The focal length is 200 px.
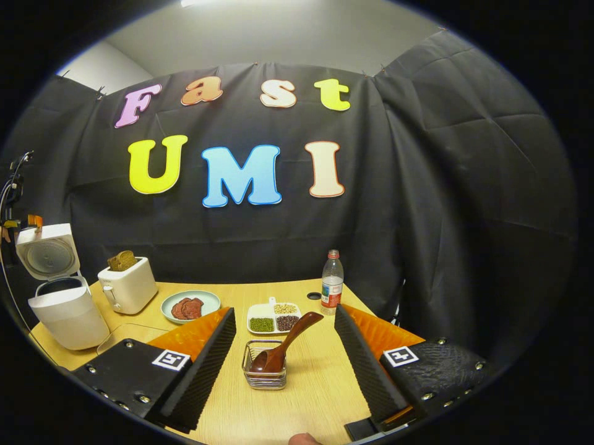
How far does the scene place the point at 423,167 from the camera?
67.4 centimetres

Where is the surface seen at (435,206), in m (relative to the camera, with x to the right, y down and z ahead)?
(0.535, -0.069, 0.625)

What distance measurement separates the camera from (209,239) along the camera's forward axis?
84.1cm

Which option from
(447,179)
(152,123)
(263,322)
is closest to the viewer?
(263,322)

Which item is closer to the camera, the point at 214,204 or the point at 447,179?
the point at 447,179

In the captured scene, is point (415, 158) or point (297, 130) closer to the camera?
point (415, 158)

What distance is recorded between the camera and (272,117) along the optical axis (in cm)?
82.9

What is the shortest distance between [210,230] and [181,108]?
0.740 meters

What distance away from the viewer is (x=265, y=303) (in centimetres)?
60.3

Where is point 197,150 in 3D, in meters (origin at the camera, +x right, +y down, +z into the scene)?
(-0.458, -0.384, 0.786)

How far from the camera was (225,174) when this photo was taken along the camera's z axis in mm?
824

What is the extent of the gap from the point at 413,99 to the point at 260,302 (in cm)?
119.7

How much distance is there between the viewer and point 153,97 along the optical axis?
2.156 ft

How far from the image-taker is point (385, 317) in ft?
2.576

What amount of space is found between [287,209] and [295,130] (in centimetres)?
43.3

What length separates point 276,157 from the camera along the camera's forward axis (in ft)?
2.794

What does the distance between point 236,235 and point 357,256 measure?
1.848 feet

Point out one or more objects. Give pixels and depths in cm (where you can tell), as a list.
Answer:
- white rice cooker (65, 312)
- wire chopstick holder (264, 378)
- white toaster (128, 287): 41.2 cm
- water bottle (332, 285)
- dark wooden spoon (284, 343): 28.1 cm
